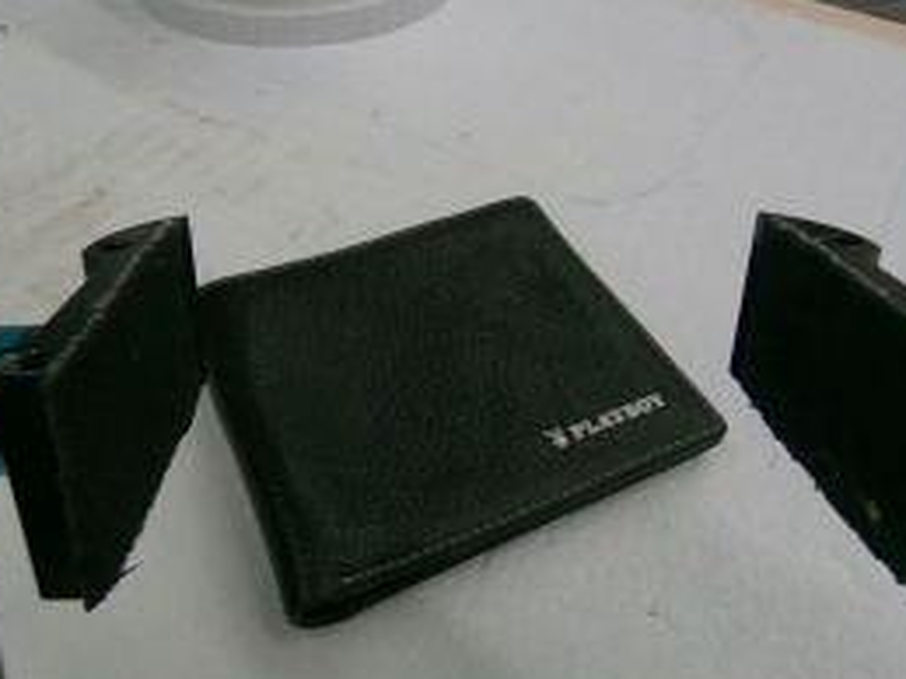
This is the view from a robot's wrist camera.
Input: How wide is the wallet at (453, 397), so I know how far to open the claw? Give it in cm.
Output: 10.9 centimetres
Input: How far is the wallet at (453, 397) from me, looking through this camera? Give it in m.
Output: 0.186 metres
